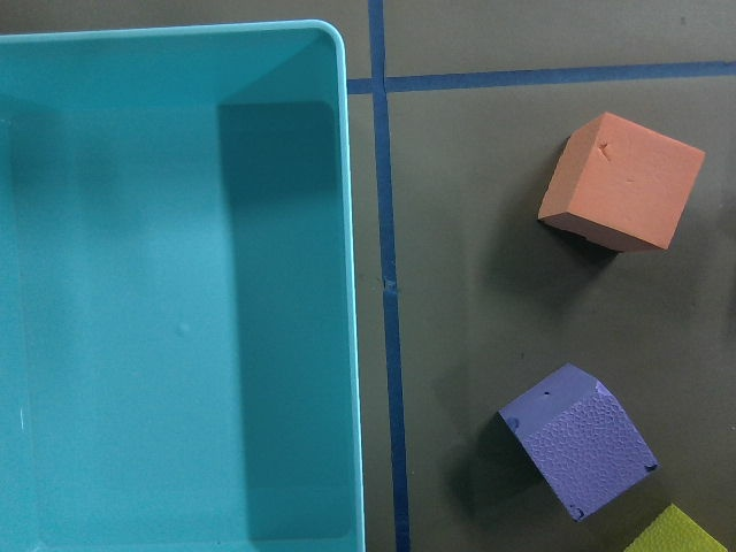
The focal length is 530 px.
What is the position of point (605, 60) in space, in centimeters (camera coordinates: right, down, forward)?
(15.8, -14.6, 35.7)

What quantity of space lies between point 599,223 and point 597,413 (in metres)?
0.11

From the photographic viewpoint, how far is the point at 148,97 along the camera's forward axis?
13.32 inches

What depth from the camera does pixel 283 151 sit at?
0.36 metres

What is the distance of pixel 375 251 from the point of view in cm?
36.3

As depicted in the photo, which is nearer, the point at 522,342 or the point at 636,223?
the point at 636,223

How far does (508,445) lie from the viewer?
0.37 metres

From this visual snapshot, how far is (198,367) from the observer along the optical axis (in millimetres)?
365

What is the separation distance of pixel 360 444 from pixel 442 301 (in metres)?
0.13

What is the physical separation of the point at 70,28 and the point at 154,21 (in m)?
0.06

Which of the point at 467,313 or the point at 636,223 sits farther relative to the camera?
the point at 467,313

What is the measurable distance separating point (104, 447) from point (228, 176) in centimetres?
20.5

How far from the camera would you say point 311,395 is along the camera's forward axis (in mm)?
367

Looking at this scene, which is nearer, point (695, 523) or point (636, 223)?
point (636, 223)

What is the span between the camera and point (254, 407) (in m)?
0.37

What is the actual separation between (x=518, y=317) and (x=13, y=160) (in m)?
0.36

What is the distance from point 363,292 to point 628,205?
0.17m

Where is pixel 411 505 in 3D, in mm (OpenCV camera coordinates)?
(30, 157, 372)

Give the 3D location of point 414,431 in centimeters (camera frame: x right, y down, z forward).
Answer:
(3.2, 10.5, 36.9)

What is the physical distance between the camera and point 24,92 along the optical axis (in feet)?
1.05

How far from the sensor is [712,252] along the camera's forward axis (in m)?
0.36
